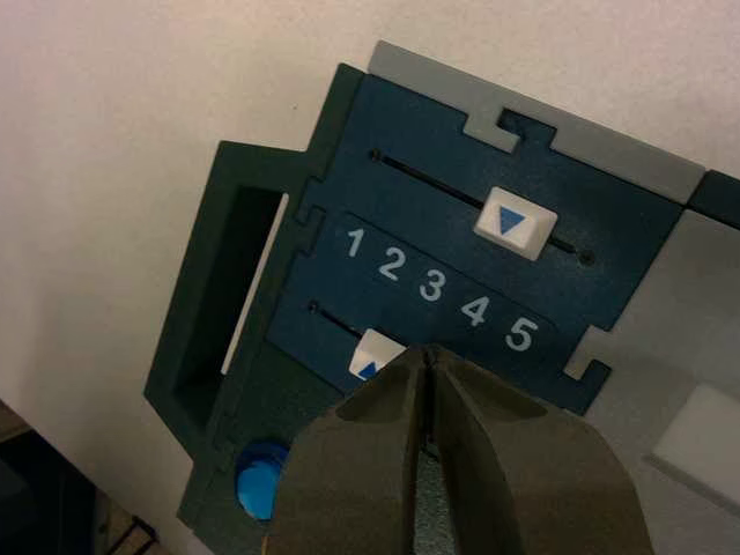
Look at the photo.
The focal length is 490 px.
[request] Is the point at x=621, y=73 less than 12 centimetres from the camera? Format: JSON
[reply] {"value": false}
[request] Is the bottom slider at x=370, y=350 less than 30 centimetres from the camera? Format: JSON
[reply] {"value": true}
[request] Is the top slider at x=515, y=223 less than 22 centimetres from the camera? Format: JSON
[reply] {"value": true}
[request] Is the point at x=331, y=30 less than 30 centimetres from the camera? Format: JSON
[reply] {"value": true}
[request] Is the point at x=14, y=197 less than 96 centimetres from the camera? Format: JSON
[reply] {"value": true}
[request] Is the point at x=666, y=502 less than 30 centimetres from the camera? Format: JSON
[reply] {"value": true}
